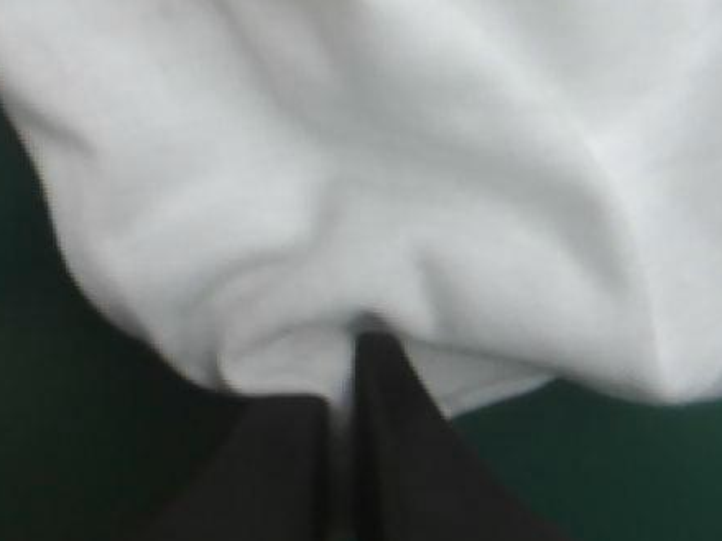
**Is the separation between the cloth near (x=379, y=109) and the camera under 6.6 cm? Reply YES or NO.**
NO

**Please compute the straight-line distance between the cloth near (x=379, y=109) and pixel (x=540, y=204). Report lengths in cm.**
I'd say 2.6 cm.

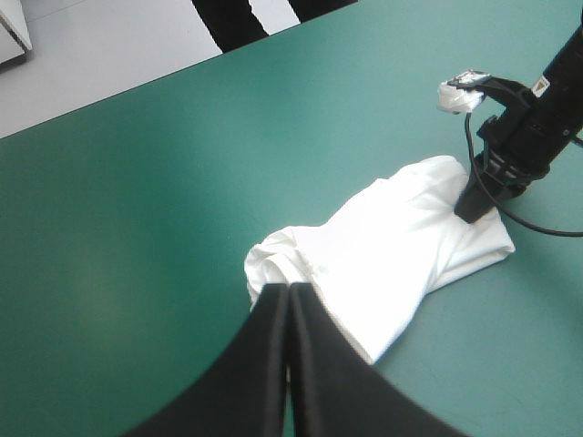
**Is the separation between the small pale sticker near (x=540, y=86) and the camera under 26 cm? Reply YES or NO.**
NO

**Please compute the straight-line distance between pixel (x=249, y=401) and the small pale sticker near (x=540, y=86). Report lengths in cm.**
I'd say 38.9 cm.

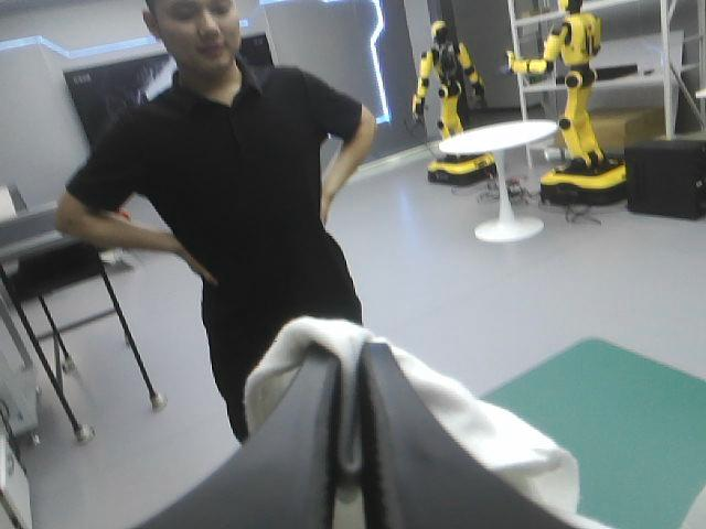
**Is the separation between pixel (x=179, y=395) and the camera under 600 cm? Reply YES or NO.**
YES

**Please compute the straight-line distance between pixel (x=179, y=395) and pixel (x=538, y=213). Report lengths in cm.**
I'd say 237.0 cm.

